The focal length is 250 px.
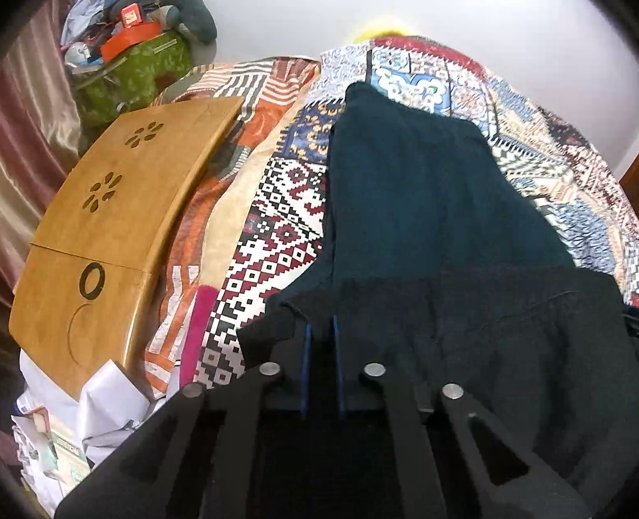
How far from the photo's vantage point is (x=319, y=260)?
183mm

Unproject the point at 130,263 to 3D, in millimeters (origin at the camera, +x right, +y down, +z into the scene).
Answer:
(-195, 5, 207)

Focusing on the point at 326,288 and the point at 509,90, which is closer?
the point at 326,288

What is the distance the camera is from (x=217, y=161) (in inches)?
13.97

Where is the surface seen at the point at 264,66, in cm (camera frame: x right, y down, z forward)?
(-14.6, -50.6, 50.9)

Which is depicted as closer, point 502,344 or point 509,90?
point 502,344

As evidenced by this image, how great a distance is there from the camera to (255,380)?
71 millimetres

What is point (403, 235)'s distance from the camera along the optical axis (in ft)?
0.596

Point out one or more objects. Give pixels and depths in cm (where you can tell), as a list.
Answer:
- pants (408,190): 20.3 cm
- pink curtain (23,116)
- green patterned bag (145,71)
- patchwork bedspread (281,206): 22.0 cm

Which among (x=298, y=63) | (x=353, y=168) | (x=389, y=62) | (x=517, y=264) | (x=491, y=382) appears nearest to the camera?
(x=491, y=382)

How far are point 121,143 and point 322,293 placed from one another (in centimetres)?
44.9

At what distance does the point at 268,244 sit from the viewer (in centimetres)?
18.6

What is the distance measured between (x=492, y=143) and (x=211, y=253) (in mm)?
404

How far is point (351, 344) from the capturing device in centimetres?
9.3

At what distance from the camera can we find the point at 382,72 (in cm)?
30.4

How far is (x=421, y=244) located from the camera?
0.579 feet

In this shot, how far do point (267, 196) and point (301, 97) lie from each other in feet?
0.855

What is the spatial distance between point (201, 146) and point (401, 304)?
316mm
